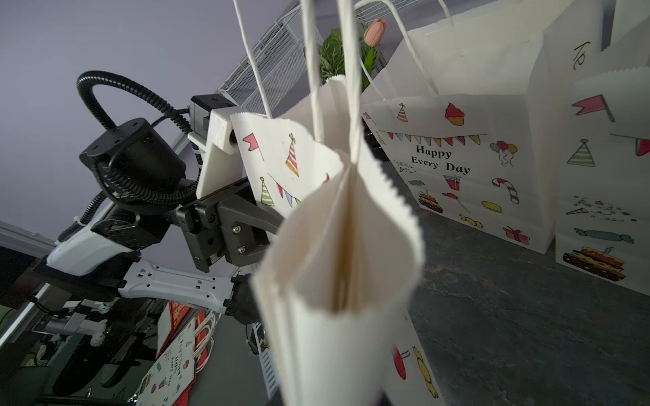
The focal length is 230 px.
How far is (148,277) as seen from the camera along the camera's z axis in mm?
423

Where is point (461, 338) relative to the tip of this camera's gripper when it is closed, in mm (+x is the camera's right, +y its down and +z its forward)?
(195, 140, 235)

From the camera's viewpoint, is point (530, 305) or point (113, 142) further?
point (530, 305)

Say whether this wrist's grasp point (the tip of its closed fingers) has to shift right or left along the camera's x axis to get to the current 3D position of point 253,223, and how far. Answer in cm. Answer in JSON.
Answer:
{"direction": "left", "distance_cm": 5.5}

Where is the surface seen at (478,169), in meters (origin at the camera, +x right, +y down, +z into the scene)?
(0.178, -0.030, 0.266)

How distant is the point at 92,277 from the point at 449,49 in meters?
0.631

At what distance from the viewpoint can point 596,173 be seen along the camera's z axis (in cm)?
18.1

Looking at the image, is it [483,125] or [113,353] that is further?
[113,353]

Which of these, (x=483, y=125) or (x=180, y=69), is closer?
(x=483, y=125)

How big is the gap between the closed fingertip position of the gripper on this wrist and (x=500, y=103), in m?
0.210

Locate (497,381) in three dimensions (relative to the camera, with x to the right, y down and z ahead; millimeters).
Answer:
(216, 216, 286)

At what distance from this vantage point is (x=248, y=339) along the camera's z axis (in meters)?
0.591

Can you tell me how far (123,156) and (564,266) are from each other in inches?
20.15

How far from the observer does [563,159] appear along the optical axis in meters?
0.190

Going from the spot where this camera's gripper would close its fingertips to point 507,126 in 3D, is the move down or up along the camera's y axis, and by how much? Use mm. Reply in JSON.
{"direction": "up", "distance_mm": 108}

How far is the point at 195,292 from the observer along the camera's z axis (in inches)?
18.10

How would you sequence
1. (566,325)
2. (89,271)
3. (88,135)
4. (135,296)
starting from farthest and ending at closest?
(88,135), (135,296), (89,271), (566,325)

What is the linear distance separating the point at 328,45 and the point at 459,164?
0.380 m

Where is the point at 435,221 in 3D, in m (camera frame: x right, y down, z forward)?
(0.216, 0.044, 0.450)

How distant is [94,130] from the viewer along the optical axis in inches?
21.60

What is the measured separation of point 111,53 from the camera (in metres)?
0.520

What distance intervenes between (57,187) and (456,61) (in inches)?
34.91

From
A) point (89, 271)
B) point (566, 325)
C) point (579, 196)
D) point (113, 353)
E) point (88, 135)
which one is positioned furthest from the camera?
point (113, 353)

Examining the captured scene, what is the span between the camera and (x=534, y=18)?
0.234 meters

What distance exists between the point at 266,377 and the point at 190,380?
55.3 cm

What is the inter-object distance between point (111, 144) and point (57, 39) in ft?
1.822

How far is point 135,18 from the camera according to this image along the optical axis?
520 millimetres
